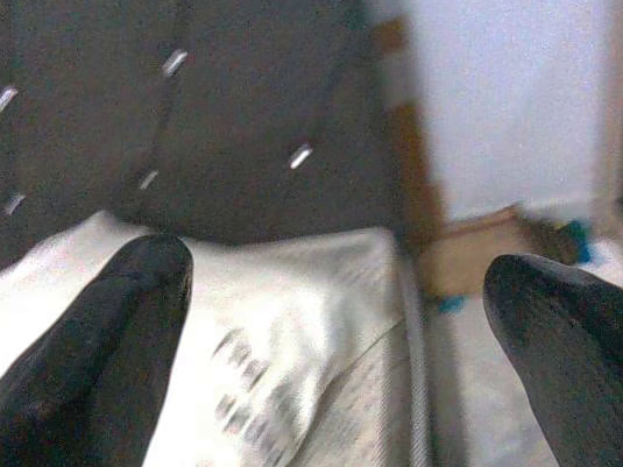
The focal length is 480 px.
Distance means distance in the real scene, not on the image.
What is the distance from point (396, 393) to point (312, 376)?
0.120 m

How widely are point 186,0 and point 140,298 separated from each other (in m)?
0.656

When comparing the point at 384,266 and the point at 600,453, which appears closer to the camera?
the point at 600,453

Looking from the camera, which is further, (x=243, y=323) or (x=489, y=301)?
(x=243, y=323)

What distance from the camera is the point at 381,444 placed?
505mm

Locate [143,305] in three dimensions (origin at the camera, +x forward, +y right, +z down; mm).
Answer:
(73, -26, 11)

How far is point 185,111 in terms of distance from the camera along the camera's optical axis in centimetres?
72.4

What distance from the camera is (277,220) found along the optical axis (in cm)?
83.8

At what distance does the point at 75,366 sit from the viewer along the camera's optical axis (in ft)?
0.198

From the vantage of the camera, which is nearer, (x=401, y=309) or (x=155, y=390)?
(x=155, y=390)

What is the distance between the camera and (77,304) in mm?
71

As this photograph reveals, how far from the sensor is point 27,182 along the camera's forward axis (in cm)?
83.7

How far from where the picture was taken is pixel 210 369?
1.532 feet

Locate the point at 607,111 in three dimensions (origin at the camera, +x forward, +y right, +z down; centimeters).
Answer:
(106.5, 67.1, -27.7)

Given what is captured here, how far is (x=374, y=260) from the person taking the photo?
75.0cm

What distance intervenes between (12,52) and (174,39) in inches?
9.91

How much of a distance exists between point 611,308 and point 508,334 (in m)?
0.028

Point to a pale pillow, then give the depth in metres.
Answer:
(226, 340), 0.481 metres
